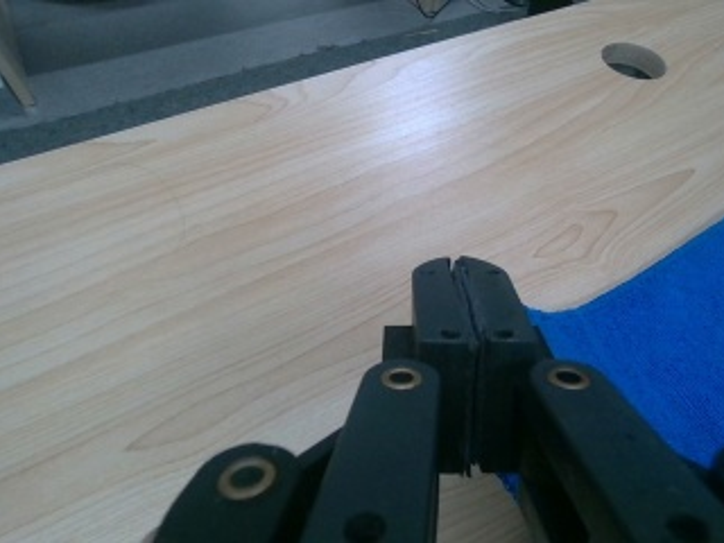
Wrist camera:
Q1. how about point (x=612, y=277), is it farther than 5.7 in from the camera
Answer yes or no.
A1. Yes.

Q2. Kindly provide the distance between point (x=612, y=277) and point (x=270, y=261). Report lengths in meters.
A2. 0.168 m.

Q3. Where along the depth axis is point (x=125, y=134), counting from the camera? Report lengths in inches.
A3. 11.5 in.

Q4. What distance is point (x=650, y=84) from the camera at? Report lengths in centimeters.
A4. 33.3 cm.

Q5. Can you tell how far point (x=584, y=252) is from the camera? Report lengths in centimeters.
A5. 24.3 cm.

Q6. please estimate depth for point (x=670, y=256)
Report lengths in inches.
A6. 9.3 in.

